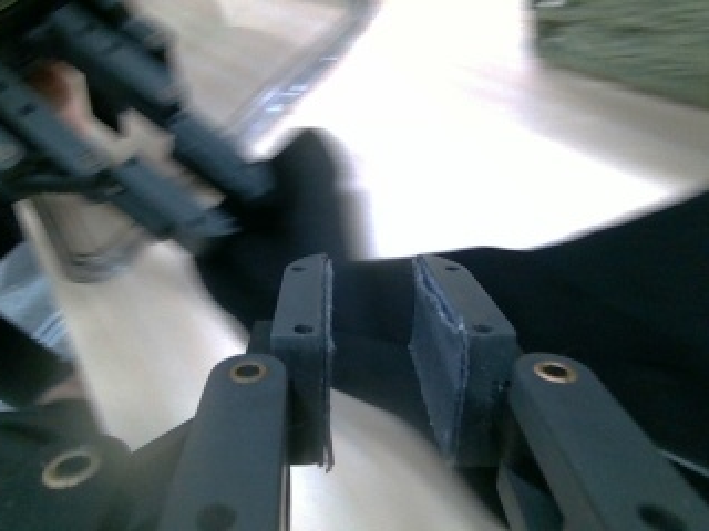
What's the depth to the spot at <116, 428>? 6.6 inches from the camera.
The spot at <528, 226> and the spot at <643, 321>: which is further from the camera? It would be the spot at <528, 226>.
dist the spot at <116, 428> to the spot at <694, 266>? Looks like 7.0 inches.
